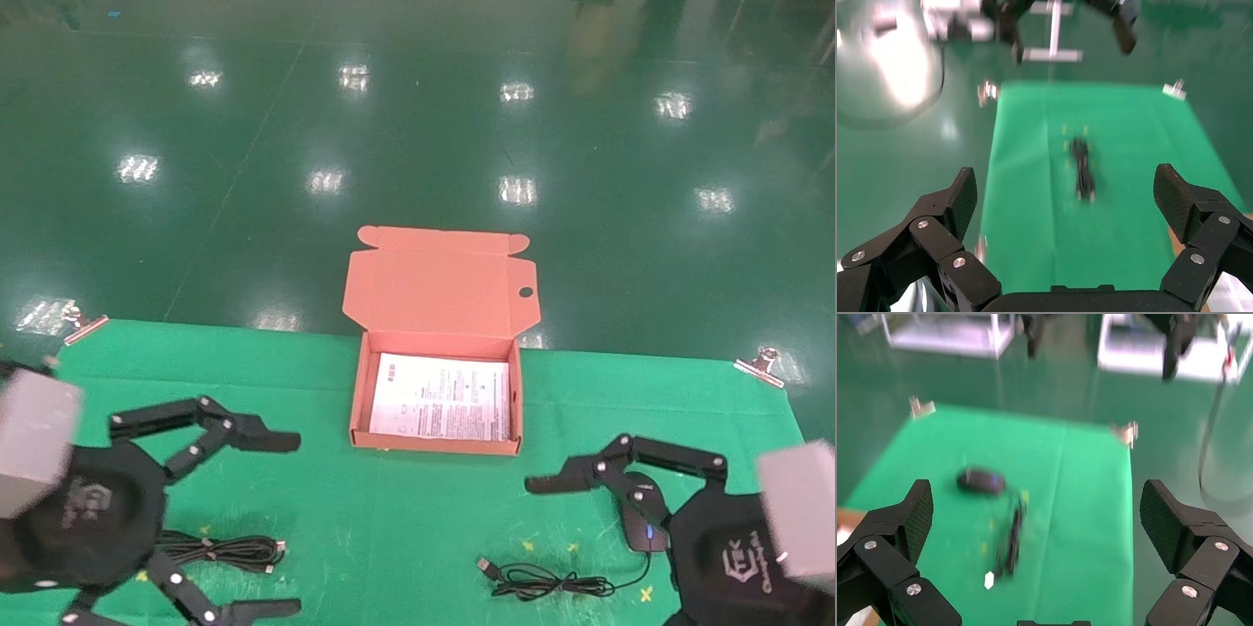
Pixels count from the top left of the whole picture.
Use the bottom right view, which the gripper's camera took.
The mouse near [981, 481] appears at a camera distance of 66 centimetres.
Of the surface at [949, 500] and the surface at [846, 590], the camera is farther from the surface at [949, 500].
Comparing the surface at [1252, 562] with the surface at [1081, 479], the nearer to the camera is the surface at [1252, 562].
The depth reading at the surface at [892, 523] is 11 centimetres.
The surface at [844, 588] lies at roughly 9 centimetres from the camera.
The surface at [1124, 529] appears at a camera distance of 64 centimetres.
